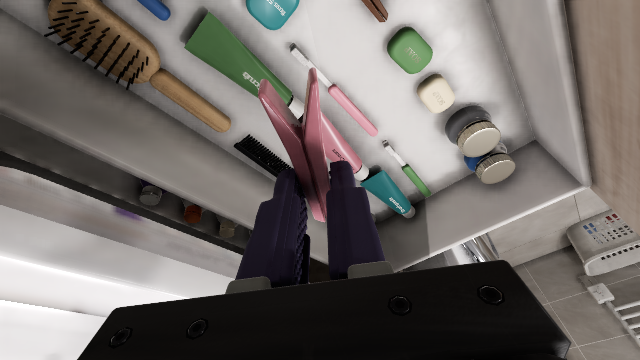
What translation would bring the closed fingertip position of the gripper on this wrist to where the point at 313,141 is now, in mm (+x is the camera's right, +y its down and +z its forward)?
(-2, -21, -32)

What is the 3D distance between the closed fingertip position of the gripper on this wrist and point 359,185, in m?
0.38

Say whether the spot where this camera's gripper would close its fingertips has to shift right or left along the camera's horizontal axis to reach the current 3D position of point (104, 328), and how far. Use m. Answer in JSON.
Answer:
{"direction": "left", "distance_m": 0.049}

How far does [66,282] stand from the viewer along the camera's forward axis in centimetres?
15.1

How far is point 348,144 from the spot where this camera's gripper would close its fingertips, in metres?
0.28

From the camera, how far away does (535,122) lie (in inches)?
17.00

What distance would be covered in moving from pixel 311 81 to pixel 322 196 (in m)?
0.06

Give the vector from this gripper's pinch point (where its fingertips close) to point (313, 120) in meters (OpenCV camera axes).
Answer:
(-0.002, -0.028, -0.039)

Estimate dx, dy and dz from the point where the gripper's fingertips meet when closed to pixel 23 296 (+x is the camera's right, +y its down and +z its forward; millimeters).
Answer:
(-163, 60, 3)

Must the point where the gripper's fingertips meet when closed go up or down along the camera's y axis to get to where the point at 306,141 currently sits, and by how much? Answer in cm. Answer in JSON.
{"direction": "up", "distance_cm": 2.1}

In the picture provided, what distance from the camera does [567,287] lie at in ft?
7.06

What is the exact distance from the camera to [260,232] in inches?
4.06

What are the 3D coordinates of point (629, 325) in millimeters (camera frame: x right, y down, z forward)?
(1963, 923, 1796)

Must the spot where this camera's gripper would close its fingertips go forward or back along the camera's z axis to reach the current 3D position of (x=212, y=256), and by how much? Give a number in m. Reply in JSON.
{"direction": "forward", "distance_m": 0.127}

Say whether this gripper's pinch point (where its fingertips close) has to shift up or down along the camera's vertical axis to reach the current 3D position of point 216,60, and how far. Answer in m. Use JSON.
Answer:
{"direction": "up", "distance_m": 0.136}

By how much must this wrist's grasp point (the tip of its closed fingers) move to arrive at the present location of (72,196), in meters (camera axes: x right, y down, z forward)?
(-0.203, 0.010, 0.080)

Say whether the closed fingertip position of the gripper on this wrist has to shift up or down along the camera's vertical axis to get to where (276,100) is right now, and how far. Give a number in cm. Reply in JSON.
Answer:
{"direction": "up", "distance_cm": 3.6}

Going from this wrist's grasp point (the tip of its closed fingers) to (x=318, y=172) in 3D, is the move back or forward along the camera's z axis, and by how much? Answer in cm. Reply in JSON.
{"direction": "back", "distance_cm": 2.0}
